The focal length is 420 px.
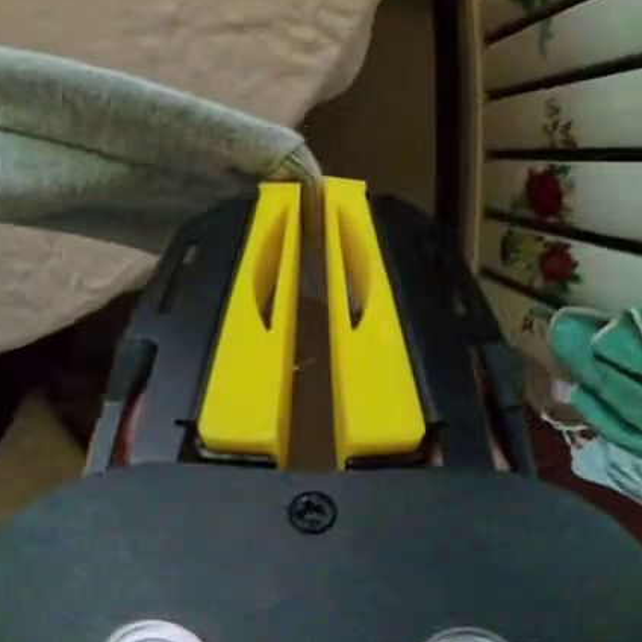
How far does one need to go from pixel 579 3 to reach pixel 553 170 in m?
0.33

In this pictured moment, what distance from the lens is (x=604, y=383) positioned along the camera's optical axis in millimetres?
590

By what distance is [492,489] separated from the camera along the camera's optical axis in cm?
5.7

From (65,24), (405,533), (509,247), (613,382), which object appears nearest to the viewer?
(405,533)

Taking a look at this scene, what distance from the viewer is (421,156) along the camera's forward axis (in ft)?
4.22

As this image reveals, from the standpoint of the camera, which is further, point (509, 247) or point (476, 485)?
point (509, 247)

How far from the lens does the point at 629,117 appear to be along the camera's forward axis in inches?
20.17

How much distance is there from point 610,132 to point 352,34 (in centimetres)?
49.2

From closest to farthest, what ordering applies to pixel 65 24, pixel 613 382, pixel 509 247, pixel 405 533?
1. pixel 405 533
2. pixel 65 24
3. pixel 613 382
4. pixel 509 247

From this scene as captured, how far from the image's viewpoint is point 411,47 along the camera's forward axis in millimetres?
1145

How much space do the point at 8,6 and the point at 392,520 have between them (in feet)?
1.79

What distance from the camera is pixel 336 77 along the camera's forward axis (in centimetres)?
40.3

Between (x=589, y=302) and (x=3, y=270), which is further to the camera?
(x=589, y=302)

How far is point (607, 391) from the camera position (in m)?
0.58

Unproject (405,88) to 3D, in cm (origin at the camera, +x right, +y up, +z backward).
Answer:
(28.0, 72.7, -119.5)

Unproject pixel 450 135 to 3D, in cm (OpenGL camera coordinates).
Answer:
(41.4, 55.7, -119.4)

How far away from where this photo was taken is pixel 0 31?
0.985ft

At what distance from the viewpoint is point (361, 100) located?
1188 millimetres

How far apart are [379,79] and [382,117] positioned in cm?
12.4

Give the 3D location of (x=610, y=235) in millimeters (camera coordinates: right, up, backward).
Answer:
(487, 110, -609)

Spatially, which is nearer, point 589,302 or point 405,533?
point 405,533

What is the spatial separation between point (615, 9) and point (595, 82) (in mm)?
132

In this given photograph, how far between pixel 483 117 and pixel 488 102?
0.04m
